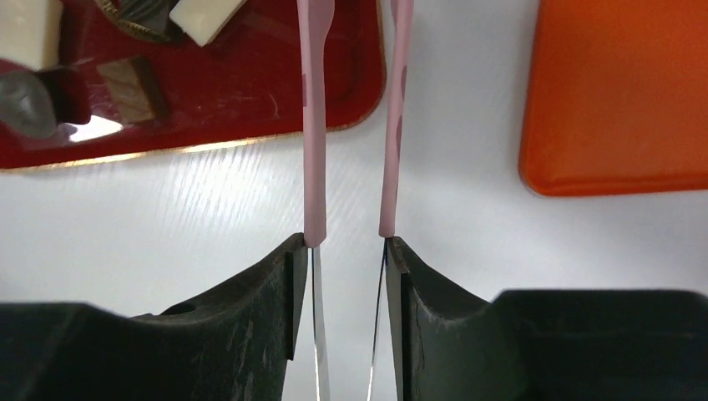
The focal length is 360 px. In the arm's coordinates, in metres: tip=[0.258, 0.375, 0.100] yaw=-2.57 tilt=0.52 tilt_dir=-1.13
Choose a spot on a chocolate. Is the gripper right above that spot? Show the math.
Chocolate: pixel (126, 74)
Going straight down, the gripper lands at: (341, 176)
Gap right in the picture: about -0.114 m
Gap up in the picture: about 0.065 m
Picture right, in the arm's axes = (cos(yaw), sin(yaw)) = (cos(-2.57), sin(-2.57)) = (-0.841, -0.541)
Picture up, in the arm's axes = (-sin(yaw), cos(yaw)) = (0.541, -0.841)
Move = gap right * picture right + gap up * picture up = -0.114 * (-0.841, -0.541) + 0.065 * (0.541, -0.841) = (0.131, 0.007) m
Target = tip + move = (0.258, 0.375) + (0.131, 0.007) = (0.389, 0.382) m
Distance to move = sqrt(0.131^2 + 0.007^2) = 0.131 m
Lined up (within 0.02 m)? 0.131 >= 0.02, so no
